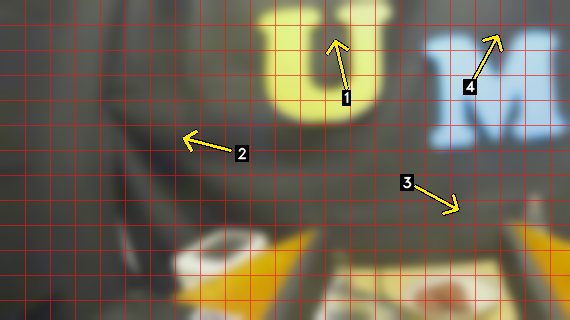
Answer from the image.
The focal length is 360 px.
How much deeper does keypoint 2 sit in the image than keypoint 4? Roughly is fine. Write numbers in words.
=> twenty-eight centimetres
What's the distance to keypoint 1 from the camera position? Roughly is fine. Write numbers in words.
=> eighty-three centimetres
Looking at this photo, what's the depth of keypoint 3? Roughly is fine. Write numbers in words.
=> seventy-eight centimetres
